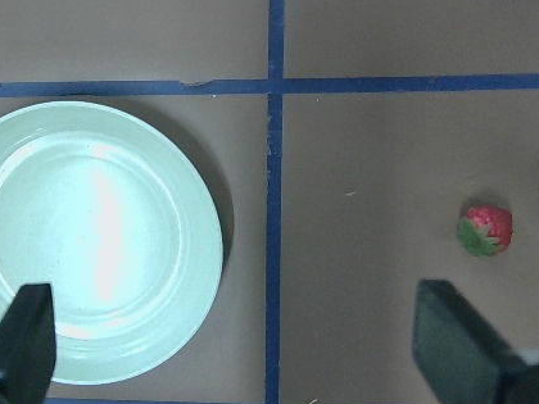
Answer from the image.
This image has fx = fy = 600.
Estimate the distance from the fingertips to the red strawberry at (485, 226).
27.8 cm
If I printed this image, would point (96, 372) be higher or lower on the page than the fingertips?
lower
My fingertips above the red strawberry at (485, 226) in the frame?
no
